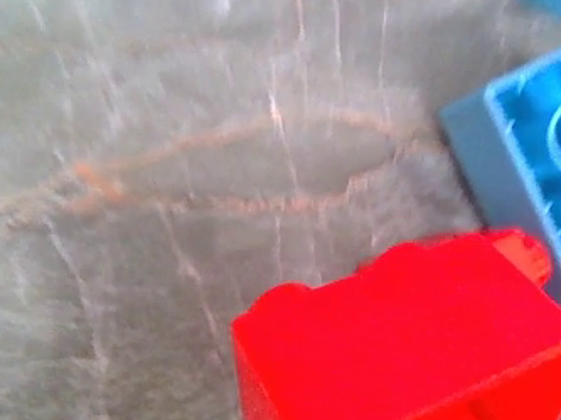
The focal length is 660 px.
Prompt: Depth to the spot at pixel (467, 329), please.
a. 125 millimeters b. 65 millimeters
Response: b.

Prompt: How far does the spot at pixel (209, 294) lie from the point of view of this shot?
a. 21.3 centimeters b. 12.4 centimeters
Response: b.

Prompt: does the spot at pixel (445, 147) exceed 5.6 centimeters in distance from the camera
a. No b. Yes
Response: b.

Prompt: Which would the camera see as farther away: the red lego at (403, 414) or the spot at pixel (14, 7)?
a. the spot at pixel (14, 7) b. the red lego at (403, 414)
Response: a.

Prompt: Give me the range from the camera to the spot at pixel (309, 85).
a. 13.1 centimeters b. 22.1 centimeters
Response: a.

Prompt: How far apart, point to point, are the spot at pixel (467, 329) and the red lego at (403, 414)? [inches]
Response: 0.5 inches.

